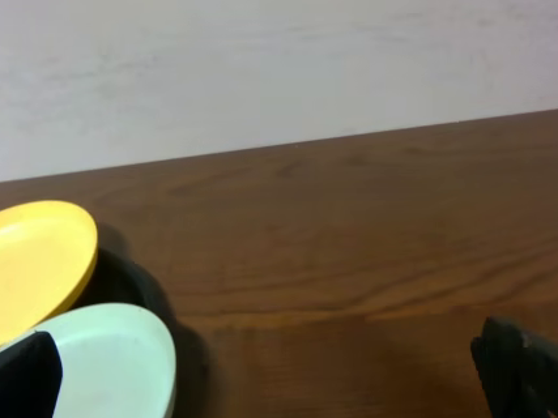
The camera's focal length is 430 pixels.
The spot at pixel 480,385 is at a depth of 26.7 centimetres.
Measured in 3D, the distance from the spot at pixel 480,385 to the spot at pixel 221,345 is 17.4 centimetres.
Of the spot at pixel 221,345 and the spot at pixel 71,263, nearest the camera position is the spot at pixel 221,345.
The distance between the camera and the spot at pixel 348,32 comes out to 53.5 centimetres.
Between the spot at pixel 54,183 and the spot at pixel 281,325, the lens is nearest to the spot at pixel 281,325.
